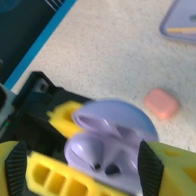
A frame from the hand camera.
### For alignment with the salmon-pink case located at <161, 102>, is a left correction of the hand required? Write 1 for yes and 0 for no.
0

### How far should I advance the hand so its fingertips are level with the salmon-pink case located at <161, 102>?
Approx. 267 millimeters.

